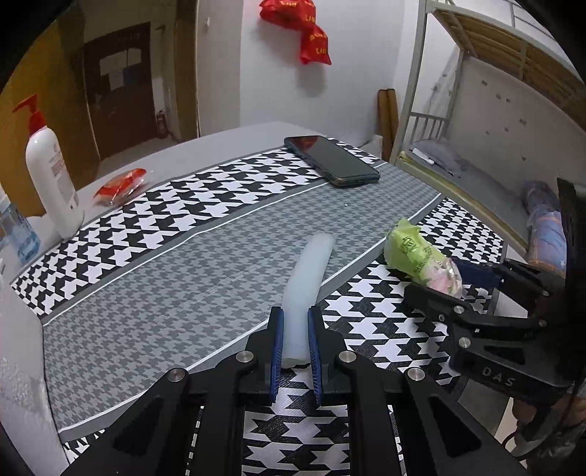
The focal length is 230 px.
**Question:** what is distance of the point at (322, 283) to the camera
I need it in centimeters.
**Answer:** It's roughly 16.4 centimeters from the lens.

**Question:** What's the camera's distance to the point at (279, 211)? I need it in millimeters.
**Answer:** Maybe 220 millimeters.

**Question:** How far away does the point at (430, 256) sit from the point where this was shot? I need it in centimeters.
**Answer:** Depth: 14.2 centimeters.

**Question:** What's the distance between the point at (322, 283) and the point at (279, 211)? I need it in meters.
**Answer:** That's roughly 0.092 meters.

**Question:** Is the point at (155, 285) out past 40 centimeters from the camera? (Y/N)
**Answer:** N

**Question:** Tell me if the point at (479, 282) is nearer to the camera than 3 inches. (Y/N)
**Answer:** N

